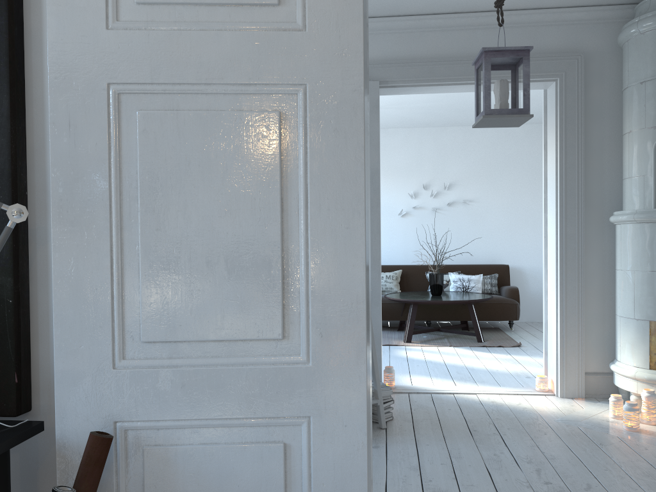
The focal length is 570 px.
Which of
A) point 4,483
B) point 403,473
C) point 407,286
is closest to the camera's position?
point 4,483

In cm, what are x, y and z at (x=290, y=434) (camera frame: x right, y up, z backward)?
(-8, -39, -124)

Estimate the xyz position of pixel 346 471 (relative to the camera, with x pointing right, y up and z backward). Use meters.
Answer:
(0.04, -0.47, -1.24)

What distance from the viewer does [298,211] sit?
1.23 m

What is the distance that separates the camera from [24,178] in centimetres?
138

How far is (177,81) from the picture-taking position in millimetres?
1204

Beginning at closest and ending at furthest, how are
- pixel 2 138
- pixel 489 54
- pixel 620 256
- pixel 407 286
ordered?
pixel 2 138
pixel 489 54
pixel 620 256
pixel 407 286

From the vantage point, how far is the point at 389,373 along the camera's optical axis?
14.5ft

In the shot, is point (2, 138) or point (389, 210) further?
point (389, 210)

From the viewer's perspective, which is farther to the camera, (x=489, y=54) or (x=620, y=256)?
(x=620, y=256)

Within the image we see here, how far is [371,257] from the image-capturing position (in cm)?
423

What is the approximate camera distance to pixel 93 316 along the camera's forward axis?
1.20 meters

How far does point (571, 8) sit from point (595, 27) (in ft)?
0.83

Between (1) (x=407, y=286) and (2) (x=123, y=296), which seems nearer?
(2) (x=123, y=296)

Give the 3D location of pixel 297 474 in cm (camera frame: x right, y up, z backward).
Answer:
(-7, -48, -124)

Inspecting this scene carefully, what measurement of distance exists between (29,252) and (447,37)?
3.65 m

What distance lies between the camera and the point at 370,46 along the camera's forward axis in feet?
14.1

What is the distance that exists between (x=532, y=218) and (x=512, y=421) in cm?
500

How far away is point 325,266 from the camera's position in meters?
1.23

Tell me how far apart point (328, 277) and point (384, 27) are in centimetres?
349

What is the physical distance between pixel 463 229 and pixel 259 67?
7249mm

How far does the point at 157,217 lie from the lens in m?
1.21

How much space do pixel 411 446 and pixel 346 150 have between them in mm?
2396
